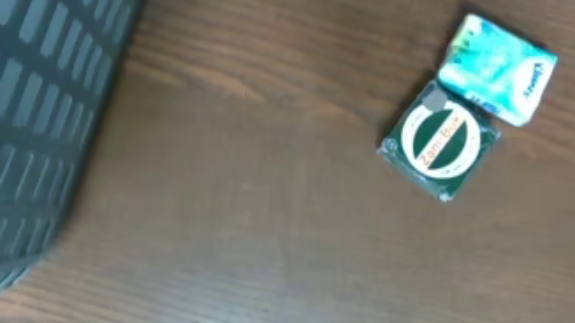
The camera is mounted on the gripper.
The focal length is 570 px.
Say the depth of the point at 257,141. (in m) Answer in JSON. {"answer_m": 0.424}
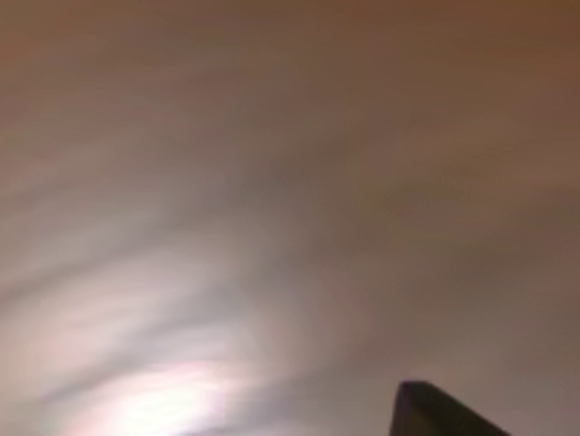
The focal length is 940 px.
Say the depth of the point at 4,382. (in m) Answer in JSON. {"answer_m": 0.204}
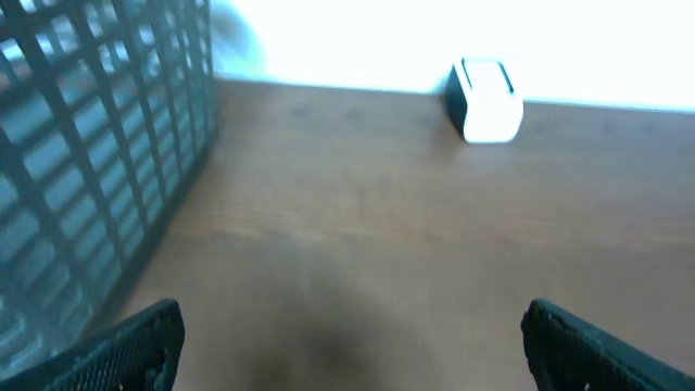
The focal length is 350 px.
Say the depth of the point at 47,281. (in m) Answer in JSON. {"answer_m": 0.198}
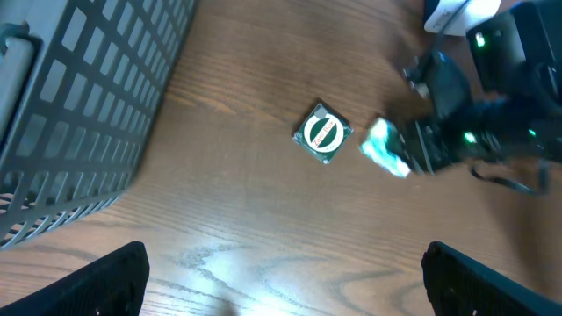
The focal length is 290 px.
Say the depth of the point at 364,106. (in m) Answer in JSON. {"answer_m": 0.440}
